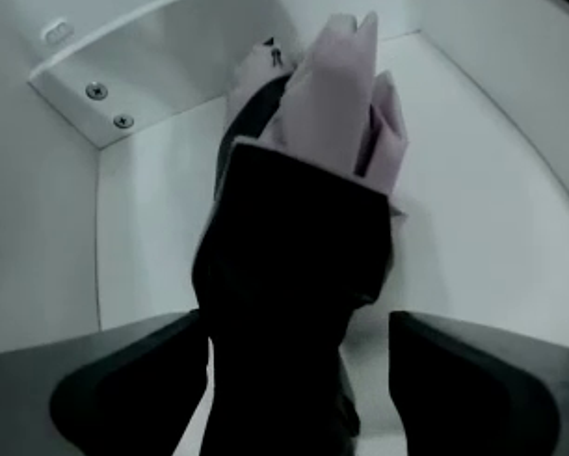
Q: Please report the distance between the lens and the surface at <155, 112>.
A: 20.1 cm
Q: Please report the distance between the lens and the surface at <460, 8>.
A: 13.6 cm
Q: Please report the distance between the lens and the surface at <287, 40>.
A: 17.5 cm
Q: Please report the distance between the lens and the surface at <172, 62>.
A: 17.0 cm
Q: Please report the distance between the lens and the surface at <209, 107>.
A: 20.2 cm
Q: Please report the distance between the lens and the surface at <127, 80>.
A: 17.2 cm
